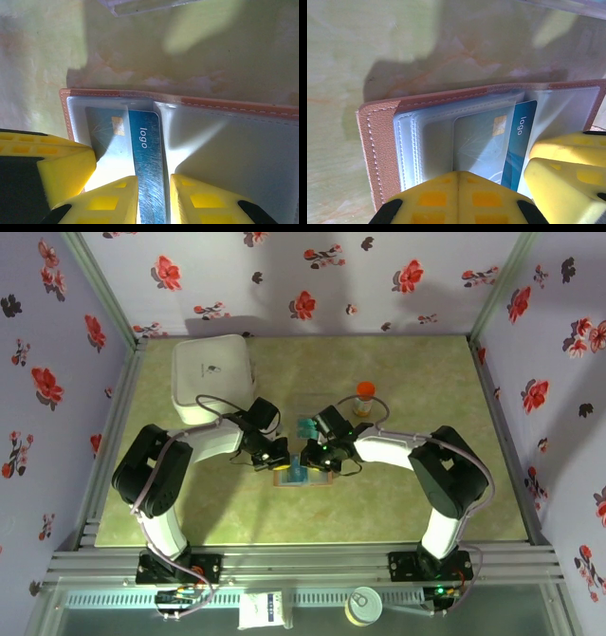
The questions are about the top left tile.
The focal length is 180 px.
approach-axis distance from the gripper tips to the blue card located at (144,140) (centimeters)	1.5
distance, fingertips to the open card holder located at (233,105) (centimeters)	5.4
